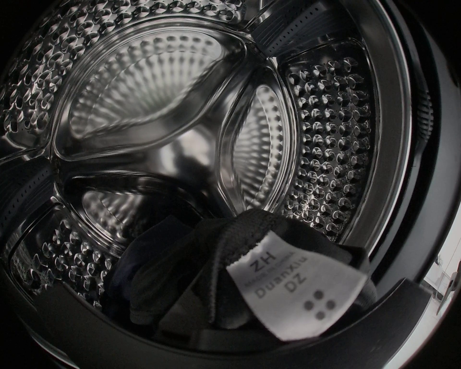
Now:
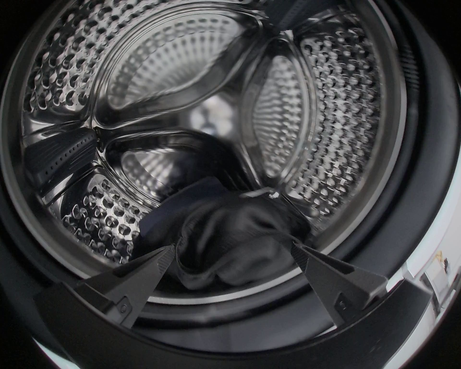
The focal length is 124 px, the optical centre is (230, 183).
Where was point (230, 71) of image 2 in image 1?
[209, 99]
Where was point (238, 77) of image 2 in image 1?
[217, 107]
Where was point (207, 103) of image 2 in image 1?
[181, 137]
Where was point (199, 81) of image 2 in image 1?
[174, 108]
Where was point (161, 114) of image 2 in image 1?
[130, 150]
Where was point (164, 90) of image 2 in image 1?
[135, 117]
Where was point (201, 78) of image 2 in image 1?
[177, 105]
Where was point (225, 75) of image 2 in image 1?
[203, 104]
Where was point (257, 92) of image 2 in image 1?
[237, 123]
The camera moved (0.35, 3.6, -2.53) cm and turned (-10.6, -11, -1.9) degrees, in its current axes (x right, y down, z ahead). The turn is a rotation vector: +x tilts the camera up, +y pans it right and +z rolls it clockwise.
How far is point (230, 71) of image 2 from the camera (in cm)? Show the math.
In image 1: (209, 99)
Lens distortion: too large to triangulate
Depth by eye ≈ 16.3 cm
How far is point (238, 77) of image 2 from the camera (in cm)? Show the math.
In image 1: (217, 107)
Lens distortion: too large to triangulate
Depth by eye ≈ 17.1 cm
